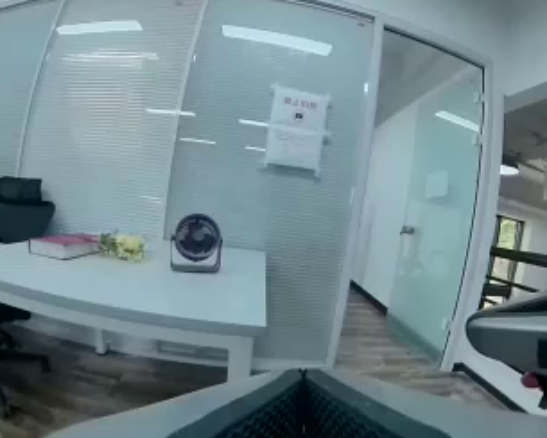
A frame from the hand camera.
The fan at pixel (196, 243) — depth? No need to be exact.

0.9 metres

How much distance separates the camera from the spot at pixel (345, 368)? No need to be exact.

1.7 metres

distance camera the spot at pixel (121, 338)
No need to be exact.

1.6 metres

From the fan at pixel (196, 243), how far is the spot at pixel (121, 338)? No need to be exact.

1.2 metres

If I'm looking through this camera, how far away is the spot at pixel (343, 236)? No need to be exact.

1.6 metres

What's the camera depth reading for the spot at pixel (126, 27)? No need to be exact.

1.5 metres

